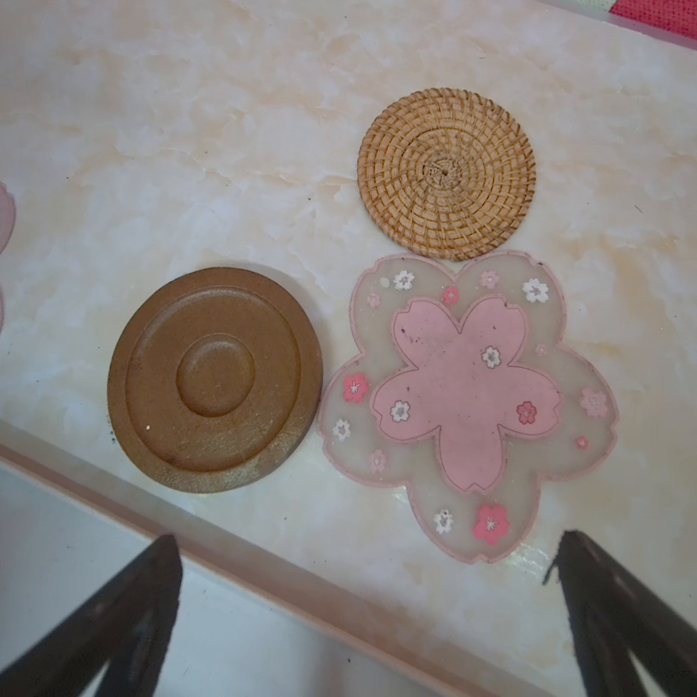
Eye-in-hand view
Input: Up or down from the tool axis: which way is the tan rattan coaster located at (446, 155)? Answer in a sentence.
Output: The gripper should go up.
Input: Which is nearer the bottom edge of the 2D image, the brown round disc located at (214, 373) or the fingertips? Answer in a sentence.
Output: The fingertips are nearer the bottom of the 2D image than the brown round disc located at (214, 373).
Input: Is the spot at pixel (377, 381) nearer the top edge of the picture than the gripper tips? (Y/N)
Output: Y.
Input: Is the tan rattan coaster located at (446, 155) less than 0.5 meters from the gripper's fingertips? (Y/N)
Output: Y.
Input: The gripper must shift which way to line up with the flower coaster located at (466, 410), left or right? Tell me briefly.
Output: My answer: right.
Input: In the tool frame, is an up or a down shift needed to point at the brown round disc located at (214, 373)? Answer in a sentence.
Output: Move the gripper down.
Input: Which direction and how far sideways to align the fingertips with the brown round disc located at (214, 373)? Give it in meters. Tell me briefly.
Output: Should be 0.082 meters to the left.
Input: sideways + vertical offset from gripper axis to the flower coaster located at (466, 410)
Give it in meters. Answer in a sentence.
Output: The gripper should go 0.052 meters to the right and 0.036 meters down.
